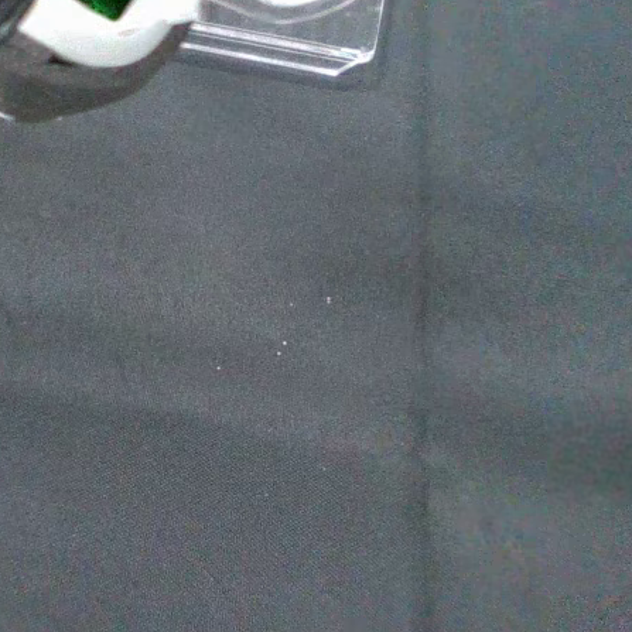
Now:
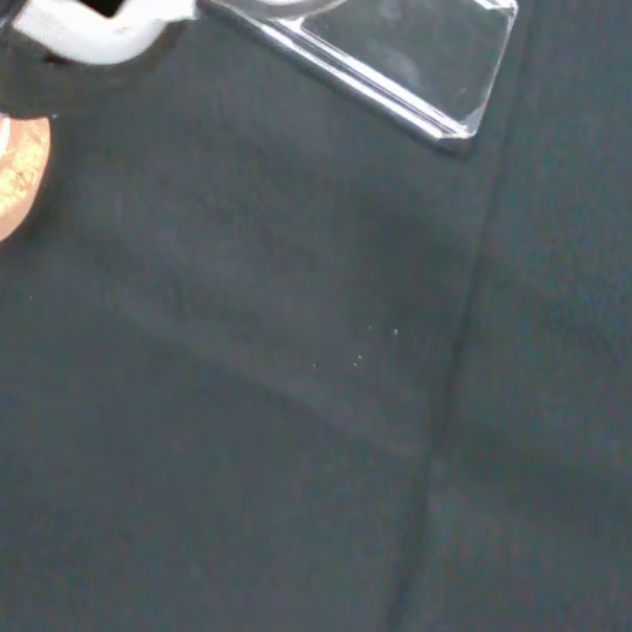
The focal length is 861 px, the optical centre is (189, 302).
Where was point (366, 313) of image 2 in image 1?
[280, 287]
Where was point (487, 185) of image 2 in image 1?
[410, 107]
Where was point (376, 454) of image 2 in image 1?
[333, 461]
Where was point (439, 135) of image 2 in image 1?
[335, 71]
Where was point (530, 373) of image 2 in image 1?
[536, 305]
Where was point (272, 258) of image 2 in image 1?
[137, 255]
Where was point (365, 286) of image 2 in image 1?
[271, 257]
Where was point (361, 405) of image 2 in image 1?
[296, 402]
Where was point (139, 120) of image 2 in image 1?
out of view
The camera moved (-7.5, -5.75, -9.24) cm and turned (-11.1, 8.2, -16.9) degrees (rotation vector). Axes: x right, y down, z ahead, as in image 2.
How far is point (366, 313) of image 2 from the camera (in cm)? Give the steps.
Same point in image 1: (280, 287)
Lens distortion: small
With the camera's turn undone = (280, 287) rotated by (11.1, -8.2, 16.9) degrees = (184, 130)
Parallax in y = 130 - 313 = -183 px
Pixels from centre = 130 - 302 = -172 px
Depth = (focal length * move down - pixels from centre * move ahead) / parallax = (861 * (-5.75) - (-172) * (-9.24)) / (-183) = (-4950.75 - 1589.28) / (-183) = -6540.03 / (-183) = 35.7 cm
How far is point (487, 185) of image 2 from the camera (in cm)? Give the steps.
Same point in image 1: (410, 107)
Lens distortion: small
With the camera's turn undone = (410, 107) rotated by (11.1, -8.2, 16.9) degrees = (365, -9)
Parallax in y = -9 - 185 = -194 px
Pixels from centre = -9 - 302 = -311 px
Depth = (focal length * move down - pixels from centre * move ahead) / parallax = (861 * (-5.75) - (-311) * (-9.24)) / (-194) = (-4950.75 - 2873.64) / (-194) = -7824.39 / (-194) = 40.3 cm
